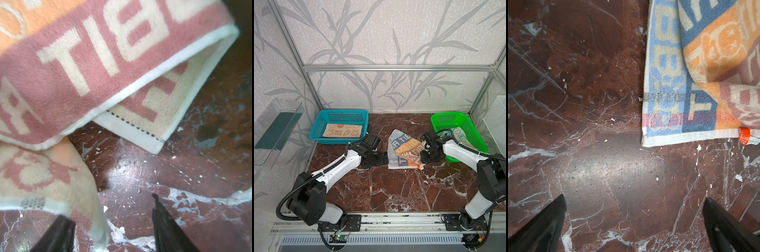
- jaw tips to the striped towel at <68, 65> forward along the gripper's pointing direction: 57 millimetres
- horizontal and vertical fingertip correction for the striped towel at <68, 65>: 32 millimetres to the left, 78 millimetres up
